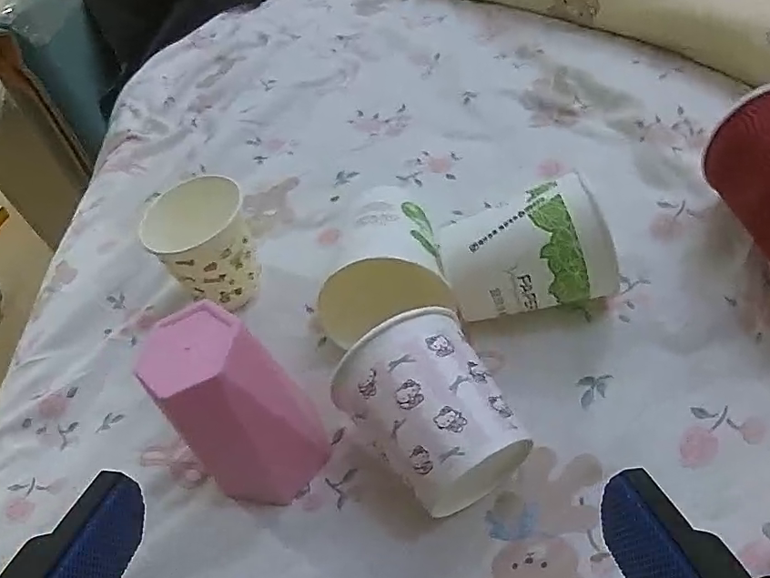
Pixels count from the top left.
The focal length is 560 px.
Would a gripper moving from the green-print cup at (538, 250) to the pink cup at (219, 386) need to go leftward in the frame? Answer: yes
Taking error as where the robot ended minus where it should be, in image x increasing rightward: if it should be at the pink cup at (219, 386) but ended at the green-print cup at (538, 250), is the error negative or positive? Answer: positive
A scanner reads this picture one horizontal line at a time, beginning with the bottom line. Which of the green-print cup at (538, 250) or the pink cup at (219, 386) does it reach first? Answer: the pink cup
